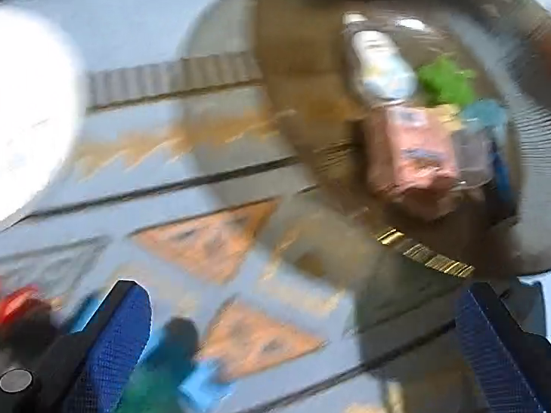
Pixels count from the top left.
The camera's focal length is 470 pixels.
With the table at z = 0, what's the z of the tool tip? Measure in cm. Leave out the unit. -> 11.6
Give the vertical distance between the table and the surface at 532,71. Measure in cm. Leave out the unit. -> 3.4
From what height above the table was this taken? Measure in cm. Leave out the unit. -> 24.2
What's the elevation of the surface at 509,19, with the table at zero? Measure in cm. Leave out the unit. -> 4.8
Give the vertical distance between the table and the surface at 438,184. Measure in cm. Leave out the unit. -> 3.3
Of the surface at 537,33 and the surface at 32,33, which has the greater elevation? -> surface at 537,33
